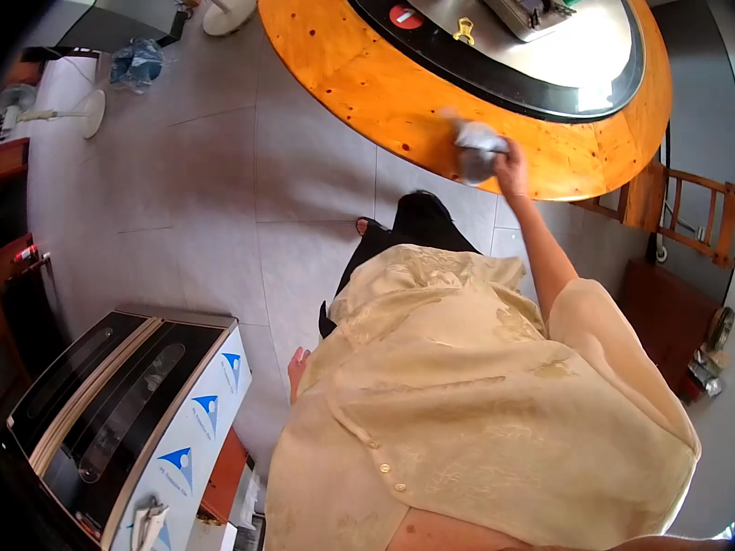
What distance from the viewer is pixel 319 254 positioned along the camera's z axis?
4.422 ft

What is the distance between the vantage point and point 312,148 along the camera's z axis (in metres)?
1.181

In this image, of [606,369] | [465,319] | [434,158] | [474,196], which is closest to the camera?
[606,369]

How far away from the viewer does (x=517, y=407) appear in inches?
5.95

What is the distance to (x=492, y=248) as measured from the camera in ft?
4.337

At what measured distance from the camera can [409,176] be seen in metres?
1.236

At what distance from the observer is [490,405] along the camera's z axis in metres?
0.160

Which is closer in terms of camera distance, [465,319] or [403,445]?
[403,445]

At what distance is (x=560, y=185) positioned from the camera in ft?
1.814

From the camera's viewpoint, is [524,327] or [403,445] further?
[524,327]

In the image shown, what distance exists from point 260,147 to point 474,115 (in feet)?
3.432

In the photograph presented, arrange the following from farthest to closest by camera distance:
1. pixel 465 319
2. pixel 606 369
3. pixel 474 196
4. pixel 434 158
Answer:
pixel 474 196 > pixel 434 158 > pixel 465 319 > pixel 606 369

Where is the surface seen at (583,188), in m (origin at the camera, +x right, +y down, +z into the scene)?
(0.549, -0.227, 0.546)

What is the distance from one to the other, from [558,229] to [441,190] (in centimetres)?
72.2

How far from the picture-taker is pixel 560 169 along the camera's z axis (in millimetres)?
534

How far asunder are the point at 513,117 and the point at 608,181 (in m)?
0.342

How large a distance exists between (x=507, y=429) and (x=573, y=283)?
26.6cm

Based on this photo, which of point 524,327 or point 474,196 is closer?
point 524,327

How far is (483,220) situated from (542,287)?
98.0 cm

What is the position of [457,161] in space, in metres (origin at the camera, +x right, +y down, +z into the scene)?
(0.181, -0.236, 0.528)

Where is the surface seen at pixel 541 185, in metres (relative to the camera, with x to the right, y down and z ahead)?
(0.411, -0.217, 0.558)

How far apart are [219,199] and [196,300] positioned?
0.615 metres

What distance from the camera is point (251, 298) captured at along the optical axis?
4.816 feet
